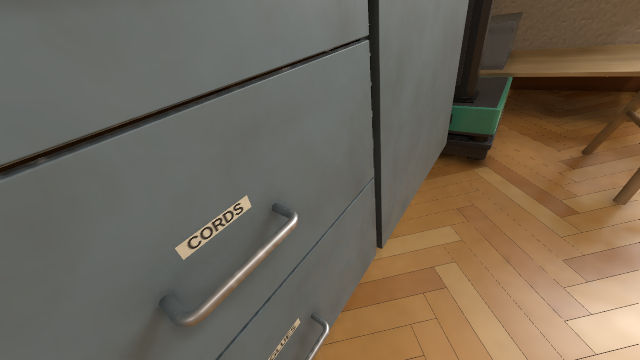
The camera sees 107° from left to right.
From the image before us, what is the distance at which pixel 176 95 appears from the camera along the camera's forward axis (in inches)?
6.18

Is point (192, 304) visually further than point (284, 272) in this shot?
No

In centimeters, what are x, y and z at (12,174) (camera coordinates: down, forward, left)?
(-0.3, 11.2, 14.4)

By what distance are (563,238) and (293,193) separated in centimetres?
82.0

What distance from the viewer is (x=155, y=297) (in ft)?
0.583

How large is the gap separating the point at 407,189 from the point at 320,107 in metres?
0.466

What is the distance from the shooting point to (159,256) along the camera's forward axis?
0.173 m

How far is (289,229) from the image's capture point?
22.4cm

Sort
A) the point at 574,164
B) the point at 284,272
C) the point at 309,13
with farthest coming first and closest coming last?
the point at 574,164 → the point at 284,272 → the point at 309,13

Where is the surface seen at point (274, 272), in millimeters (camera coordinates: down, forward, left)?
(110, 284, 54)

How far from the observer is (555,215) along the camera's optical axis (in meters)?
0.732

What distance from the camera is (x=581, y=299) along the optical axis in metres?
0.538

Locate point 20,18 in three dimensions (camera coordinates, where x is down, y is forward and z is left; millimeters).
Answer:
(-69, 103, 128)

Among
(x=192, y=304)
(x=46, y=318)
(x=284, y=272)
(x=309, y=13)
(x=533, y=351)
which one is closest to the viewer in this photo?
(x=46, y=318)

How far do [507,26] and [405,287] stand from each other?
4.102 ft

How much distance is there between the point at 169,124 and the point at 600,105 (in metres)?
1.932

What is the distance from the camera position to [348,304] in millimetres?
609

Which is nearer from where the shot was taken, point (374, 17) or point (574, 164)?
point (374, 17)

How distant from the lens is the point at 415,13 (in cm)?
42.3

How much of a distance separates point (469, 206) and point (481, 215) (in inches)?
1.92

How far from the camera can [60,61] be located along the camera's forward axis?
114mm

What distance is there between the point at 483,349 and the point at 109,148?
68.3cm

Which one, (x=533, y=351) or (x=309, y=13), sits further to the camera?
(x=533, y=351)
